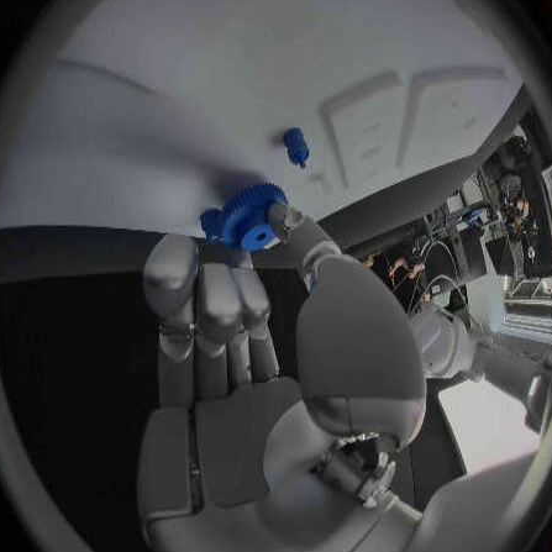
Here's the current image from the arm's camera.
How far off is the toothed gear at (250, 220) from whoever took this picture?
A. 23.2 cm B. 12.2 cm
B
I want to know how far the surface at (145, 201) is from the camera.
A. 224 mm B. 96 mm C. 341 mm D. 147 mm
B
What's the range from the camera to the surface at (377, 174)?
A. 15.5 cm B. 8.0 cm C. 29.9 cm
A
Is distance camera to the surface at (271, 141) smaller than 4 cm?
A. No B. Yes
A
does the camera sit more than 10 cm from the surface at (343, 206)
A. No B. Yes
B
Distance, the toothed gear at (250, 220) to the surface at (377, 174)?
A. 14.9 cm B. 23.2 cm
A
